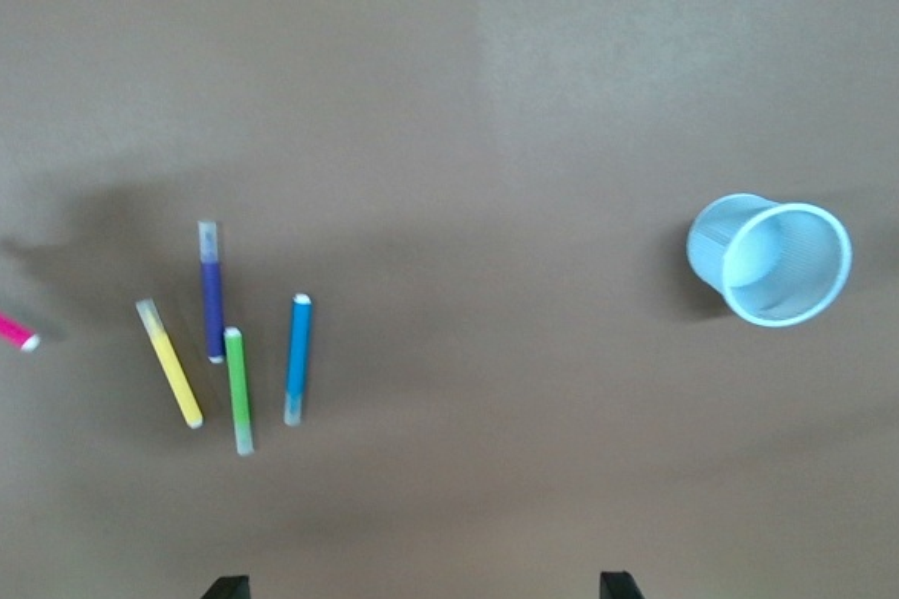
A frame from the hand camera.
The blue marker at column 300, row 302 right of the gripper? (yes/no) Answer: No.
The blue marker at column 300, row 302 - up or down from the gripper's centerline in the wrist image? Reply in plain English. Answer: Per the wrist feed, pointing the jaws at the blue marker at column 300, row 302 needs a move up.
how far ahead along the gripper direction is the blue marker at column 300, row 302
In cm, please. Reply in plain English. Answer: The along-axis distance from the fingertips to the blue marker at column 300, row 302 works out to 39 cm.
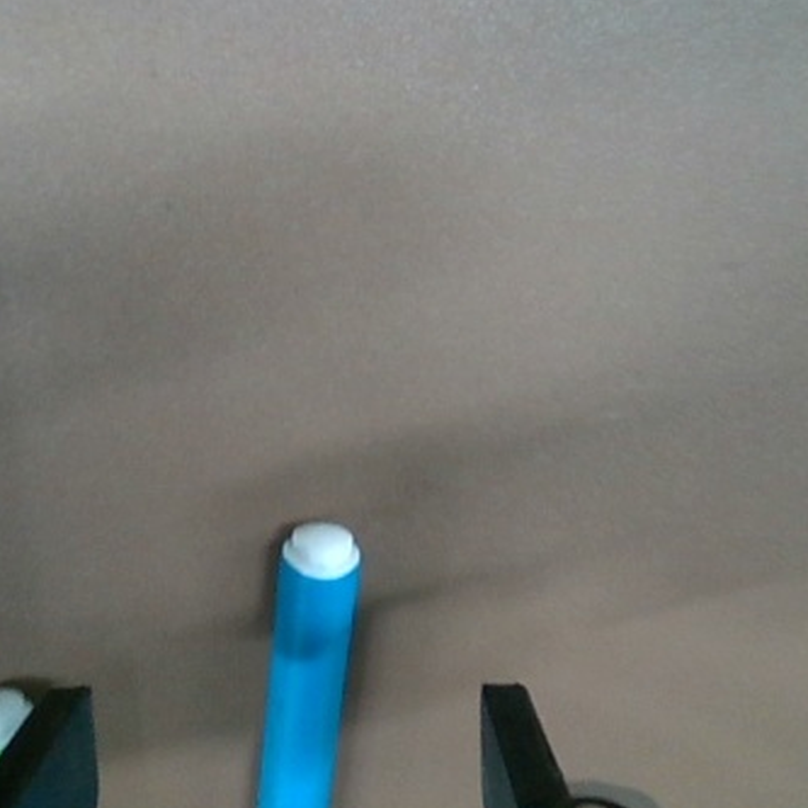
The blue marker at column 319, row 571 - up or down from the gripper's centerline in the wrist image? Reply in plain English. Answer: Per the wrist feed, pointing the jaws at the blue marker at column 319, row 571 needs a move up.
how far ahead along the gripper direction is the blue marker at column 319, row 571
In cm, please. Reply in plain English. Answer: The along-axis distance from the fingertips to the blue marker at column 319, row 571 works out to 2 cm.
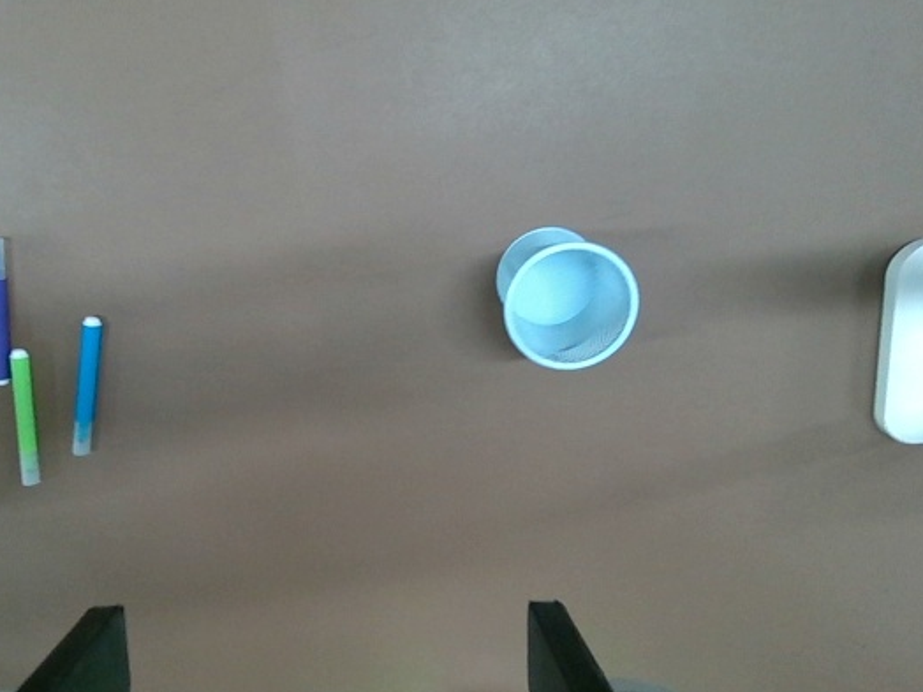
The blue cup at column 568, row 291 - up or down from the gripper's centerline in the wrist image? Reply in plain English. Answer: Per the wrist feed, pointing the jaws at the blue cup at column 568, row 291 needs a move up.
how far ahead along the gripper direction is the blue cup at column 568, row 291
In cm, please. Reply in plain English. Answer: The along-axis distance from the fingertips to the blue cup at column 568, row 291 works out to 39 cm.
